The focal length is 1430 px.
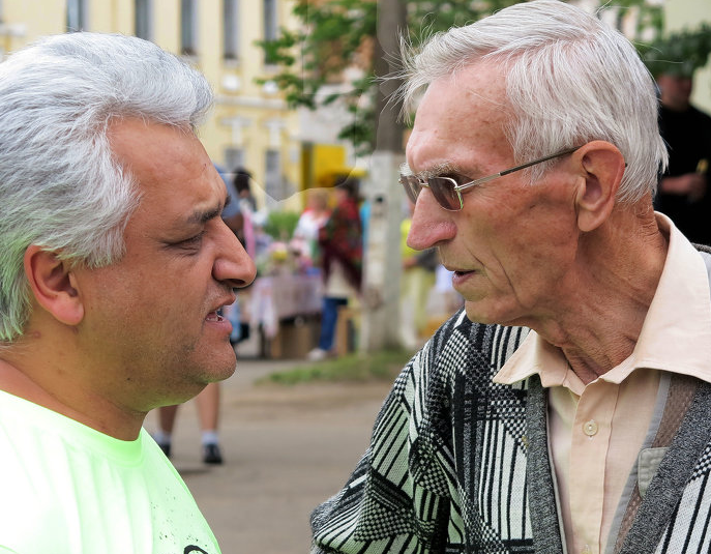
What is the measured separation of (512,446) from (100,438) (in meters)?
0.66

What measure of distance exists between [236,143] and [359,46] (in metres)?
15.2

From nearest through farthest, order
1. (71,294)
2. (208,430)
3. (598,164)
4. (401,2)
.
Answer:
(71,294) → (598,164) → (208,430) → (401,2)

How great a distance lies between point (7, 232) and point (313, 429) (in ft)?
28.4

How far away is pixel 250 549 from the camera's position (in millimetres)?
6403

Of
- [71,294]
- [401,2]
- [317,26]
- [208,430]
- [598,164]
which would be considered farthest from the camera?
[317,26]

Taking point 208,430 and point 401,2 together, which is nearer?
point 208,430

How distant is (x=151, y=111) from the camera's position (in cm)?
179

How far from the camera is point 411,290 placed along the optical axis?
16.3 m

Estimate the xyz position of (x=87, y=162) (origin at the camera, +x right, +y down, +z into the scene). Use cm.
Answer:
(-32, -14, 171)

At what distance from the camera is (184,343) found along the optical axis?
6.01 feet

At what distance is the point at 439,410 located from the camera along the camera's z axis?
7.46 ft

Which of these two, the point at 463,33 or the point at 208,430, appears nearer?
the point at 463,33

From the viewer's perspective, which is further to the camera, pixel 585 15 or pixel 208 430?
pixel 208 430

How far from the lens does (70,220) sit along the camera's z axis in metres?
1.71

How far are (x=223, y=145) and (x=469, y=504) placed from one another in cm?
3237

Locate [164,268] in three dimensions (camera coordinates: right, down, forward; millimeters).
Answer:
(-241, -10, 1796)

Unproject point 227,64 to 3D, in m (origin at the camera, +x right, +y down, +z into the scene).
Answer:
(-3.08, -5.10, 34.34)

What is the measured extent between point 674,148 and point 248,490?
115 inches

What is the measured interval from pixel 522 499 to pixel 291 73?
18.2 meters

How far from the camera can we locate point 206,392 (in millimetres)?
8223

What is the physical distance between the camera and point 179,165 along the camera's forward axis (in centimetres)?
180

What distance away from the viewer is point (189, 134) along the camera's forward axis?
185cm
